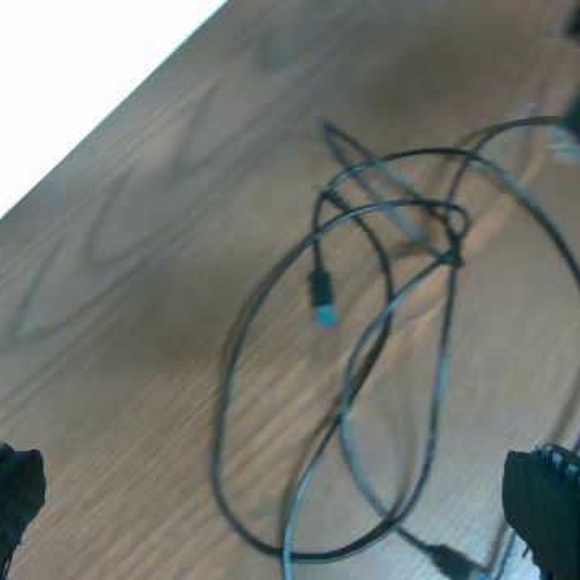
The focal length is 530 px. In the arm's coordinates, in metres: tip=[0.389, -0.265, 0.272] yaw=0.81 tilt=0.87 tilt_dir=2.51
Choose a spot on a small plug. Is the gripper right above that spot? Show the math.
Small plug: pixel (321, 284)
Going straight down, the gripper lands at: (336, 503)
Error right in the image ~ -0.005 m
Error up in the image ~ 0.154 m
Image right, in the arm's axes = (cos(yaw), sin(yaw)) = (cos(0.81), sin(0.81)) = (0.689, 0.724)
Image up, in the arm's axes = (-sin(yaw), cos(yaw)) = (-0.724, 0.689)
Move = error right * image right + error up * image up = -0.005 * (0.689, 0.724) + 0.154 * (-0.724, 0.689) = (-0.115, 0.102) m
Target = tip + move = (0.389, -0.265) + (-0.115, 0.102) = (0.274, -0.163) m
Distance to move = sqrt((-0.115)**2 + 0.102**2) = 0.154 m
Lined up (within 0.02 m)? 0.154 >= 0.02, so no
